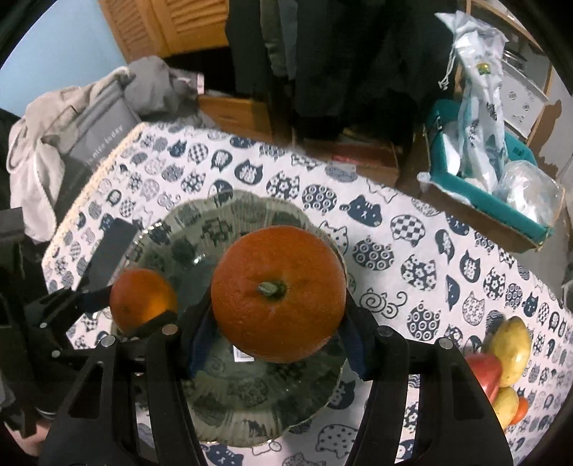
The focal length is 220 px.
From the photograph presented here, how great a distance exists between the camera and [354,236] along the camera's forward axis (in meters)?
0.217

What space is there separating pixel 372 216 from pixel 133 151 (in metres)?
0.438

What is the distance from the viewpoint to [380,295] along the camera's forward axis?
184mm

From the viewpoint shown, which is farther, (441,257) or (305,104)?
(305,104)

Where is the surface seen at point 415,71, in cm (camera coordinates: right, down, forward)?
(26.6, -30.7, 27.5)

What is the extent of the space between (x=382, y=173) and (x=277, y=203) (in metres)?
0.414

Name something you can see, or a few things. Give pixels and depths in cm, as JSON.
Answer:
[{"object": "plate", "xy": [250, 398], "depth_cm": 17.2}, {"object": "cat-print cloth", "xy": [411, 251], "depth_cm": 19.3}]

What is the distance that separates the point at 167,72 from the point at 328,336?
807 millimetres

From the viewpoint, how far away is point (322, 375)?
0.165m

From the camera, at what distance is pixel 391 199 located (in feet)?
0.749

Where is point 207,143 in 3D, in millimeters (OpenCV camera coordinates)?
(-108, -136, 313)

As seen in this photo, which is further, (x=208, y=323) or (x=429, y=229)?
(x=429, y=229)

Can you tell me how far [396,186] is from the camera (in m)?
0.533

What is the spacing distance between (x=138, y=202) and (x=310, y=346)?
1.134 ft

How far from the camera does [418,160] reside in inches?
14.96

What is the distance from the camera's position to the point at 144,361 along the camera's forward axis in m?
0.061

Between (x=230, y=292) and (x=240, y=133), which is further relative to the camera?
(x=240, y=133)

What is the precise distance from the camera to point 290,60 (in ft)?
1.122
